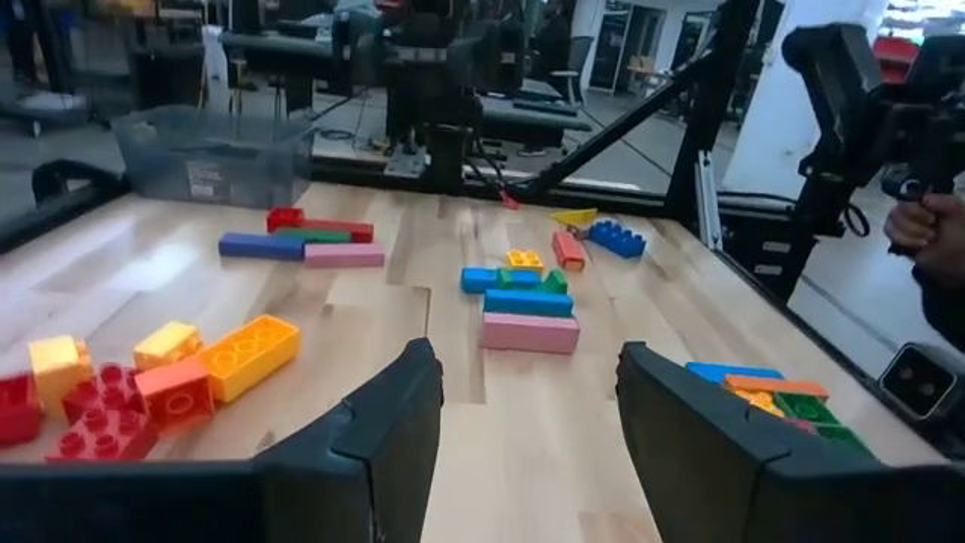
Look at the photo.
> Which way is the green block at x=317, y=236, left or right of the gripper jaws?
left
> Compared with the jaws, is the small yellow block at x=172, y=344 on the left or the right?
left
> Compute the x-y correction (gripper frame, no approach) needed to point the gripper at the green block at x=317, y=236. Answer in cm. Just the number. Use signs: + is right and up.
[-18.2, -7.4]
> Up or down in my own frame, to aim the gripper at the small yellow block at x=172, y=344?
down
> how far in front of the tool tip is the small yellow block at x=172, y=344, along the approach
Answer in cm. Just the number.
16.1
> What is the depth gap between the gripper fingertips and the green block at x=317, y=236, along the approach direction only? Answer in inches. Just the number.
14.9
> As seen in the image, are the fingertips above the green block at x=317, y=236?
no
